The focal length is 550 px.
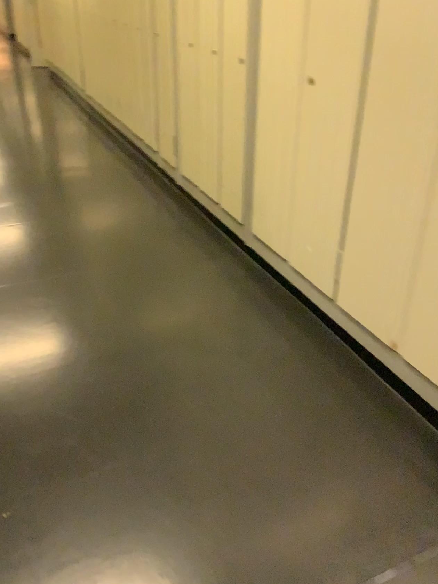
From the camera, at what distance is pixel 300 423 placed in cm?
189

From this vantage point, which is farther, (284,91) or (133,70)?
(133,70)

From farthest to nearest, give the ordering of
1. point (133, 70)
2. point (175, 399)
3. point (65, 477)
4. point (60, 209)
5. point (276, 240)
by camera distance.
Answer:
point (133, 70) → point (60, 209) → point (276, 240) → point (175, 399) → point (65, 477)

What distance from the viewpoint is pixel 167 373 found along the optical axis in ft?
6.90

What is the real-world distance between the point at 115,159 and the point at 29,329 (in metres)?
2.33

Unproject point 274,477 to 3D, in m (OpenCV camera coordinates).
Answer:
(0.17, 0.56, 1.69)

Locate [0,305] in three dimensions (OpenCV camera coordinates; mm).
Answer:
(-983, 61, 2486)

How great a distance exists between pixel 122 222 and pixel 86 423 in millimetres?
1690

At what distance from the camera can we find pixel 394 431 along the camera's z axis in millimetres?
1859

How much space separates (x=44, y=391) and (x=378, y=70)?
155 cm

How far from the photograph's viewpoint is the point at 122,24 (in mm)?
3906

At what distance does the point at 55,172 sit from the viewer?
13.3 feet

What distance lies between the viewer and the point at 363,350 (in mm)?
2091

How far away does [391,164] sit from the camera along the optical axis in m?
1.70

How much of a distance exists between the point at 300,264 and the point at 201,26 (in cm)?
136

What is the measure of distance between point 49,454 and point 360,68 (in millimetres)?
1561

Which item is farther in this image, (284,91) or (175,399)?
(284,91)

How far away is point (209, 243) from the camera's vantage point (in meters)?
3.09

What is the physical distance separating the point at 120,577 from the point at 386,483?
808 mm

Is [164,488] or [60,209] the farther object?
[60,209]

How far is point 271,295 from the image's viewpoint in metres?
2.58

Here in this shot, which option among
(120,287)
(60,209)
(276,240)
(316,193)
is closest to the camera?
(316,193)

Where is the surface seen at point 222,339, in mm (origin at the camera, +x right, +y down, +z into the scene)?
(13, 197, 2294)
